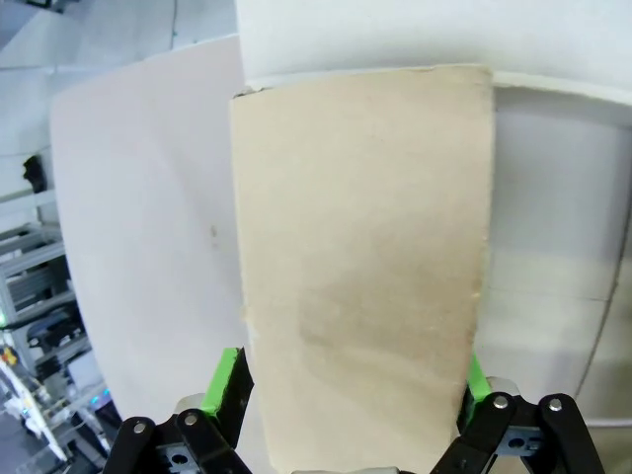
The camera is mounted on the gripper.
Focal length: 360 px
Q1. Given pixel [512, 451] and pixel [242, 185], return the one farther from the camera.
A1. pixel [242, 185]

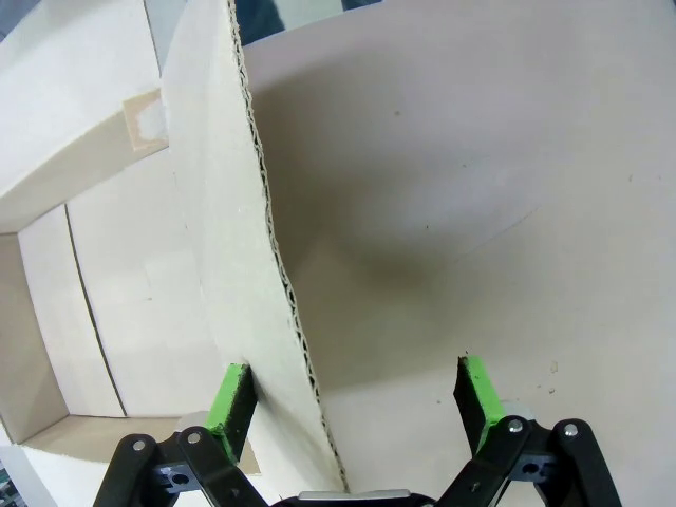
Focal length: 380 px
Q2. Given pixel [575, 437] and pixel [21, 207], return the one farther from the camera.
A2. pixel [21, 207]

